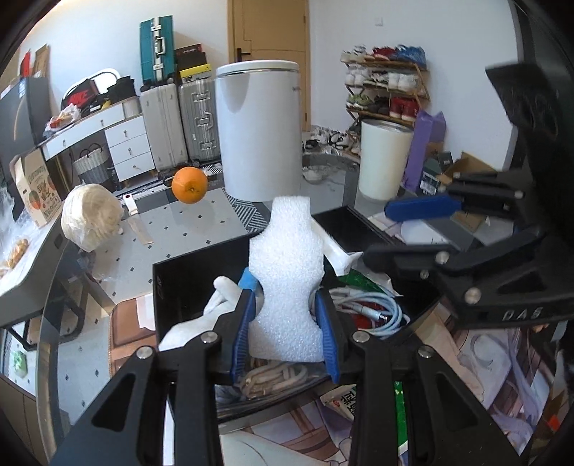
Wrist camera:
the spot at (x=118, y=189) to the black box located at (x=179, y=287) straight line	1960 millimetres
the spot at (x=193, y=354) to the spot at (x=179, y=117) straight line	1815 millimetres
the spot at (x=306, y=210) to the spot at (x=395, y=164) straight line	243 millimetres
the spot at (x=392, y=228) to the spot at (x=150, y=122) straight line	1774 millimetres
